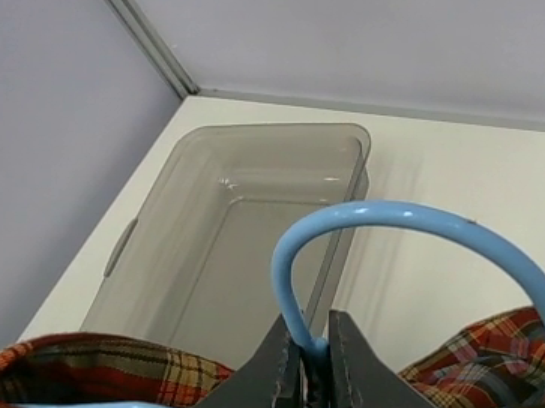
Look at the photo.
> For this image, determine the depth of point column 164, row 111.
Its depth is about 44.1 in.
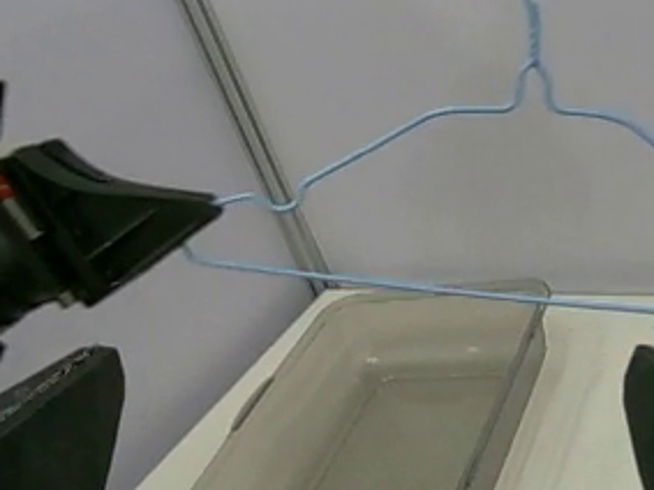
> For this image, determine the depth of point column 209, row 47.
Its depth is about 49.9 in.
